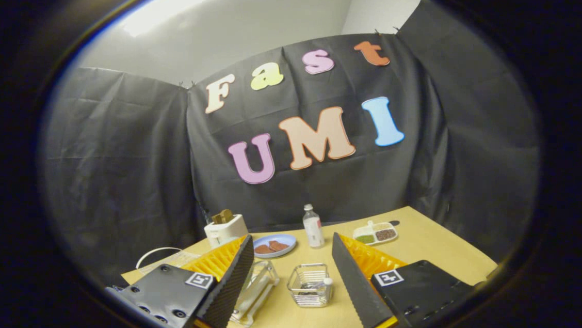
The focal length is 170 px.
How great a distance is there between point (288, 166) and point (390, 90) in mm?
810

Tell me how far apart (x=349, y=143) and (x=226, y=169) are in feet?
2.623

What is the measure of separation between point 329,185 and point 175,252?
1.066 meters

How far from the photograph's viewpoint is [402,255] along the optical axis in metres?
0.334

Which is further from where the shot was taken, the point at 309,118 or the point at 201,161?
the point at 201,161

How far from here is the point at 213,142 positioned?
1.115 meters

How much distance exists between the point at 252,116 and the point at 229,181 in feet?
1.675

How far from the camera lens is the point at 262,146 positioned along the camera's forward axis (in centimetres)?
102.0

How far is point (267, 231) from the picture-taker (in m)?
1.031

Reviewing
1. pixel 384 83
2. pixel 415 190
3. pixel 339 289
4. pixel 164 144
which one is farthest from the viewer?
pixel 164 144

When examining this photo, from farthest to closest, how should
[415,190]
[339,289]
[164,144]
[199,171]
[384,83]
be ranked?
[199,171]
[164,144]
[384,83]
[415,190]
[339,289]

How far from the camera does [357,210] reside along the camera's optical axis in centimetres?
83.5

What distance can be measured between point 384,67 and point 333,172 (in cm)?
85.3

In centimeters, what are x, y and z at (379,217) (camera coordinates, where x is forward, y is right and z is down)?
(66.0, 40.4, 27.9)

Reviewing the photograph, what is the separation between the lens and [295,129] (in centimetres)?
96.5

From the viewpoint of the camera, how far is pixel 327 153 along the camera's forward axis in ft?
2.984

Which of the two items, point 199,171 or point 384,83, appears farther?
point 199,171

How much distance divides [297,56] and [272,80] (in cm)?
29.6

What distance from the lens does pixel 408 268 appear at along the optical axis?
0.057 metres

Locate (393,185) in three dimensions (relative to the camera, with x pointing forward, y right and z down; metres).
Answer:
(0.740, 0.523, 0.119)

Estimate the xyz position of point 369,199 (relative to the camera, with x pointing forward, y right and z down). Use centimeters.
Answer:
(80.5, 41.2, 21.3)

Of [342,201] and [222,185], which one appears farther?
[222,185]

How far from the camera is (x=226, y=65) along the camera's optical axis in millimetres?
1142
